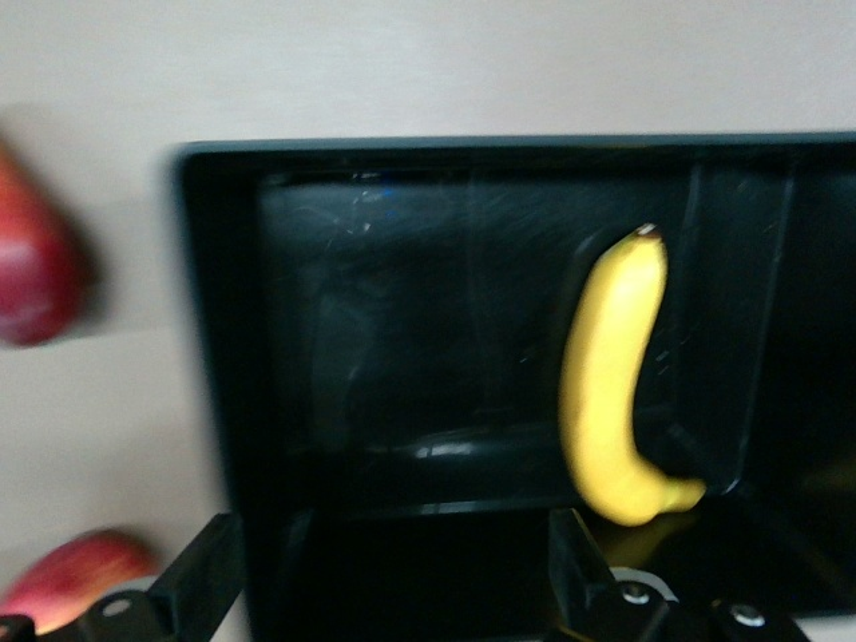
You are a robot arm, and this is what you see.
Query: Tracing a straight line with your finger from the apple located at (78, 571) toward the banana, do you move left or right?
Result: right
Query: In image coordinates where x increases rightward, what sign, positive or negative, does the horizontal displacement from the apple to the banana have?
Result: positive
